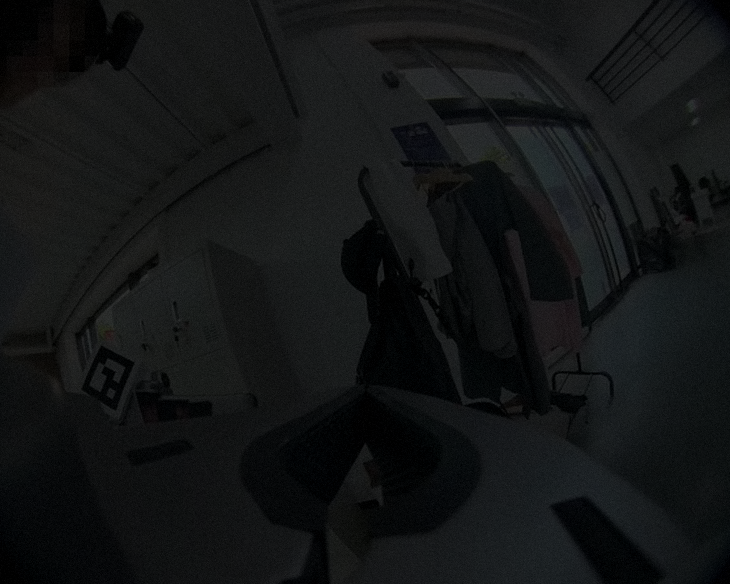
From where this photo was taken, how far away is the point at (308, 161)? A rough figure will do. 118 cm
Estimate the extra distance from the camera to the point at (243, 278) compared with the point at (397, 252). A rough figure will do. 34 cm
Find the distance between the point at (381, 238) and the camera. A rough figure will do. 50 cm
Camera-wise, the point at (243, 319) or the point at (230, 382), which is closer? the point at (230, 382)
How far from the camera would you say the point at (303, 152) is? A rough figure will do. 119 cm
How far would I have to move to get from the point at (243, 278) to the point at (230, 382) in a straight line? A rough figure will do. 50 cm
